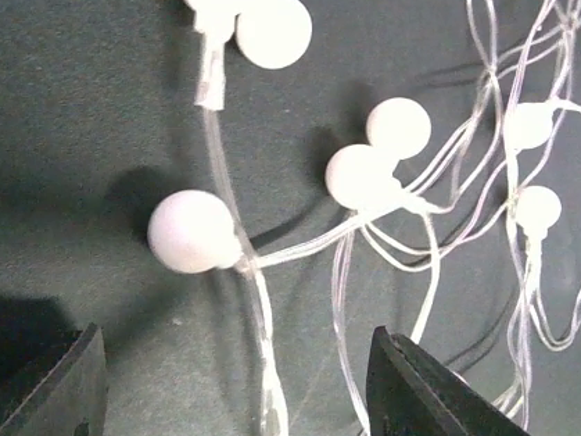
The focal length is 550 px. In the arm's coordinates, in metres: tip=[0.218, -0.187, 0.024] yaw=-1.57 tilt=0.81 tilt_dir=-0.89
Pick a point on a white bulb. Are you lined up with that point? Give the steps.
White bulb: pixel (192, 232)
Spot straight below the gripper: (181, 339)
Offset right in the picture ≈ -0.004 m
Offset up in the picture ≈ 0.023 m
Picture right, in the arm's axes = (cos(yaw), sin(yaw)) = (cos(-1.57), sin(-1.57)) = (0.001, -1.000)
Picture up, in the arm's axes = (-sin(yaw), cos(yaw)) = (1.000, 0.001)
Move = offset right × picture right + offset up × picture up = -0.004 × (0.001, -1.000) + 0.023 × (1.000, 0.001) = (0.023, 0.004) m
Target = tip + move = (0.218, -0.187) + (0.023, 0.004) = (0.241, -0.183) m
Length of the move = √(0.023² + 0.004²) = 0.023 m
Lined up (within 0.02 m)? 0.023 ≥ 0.02, so no
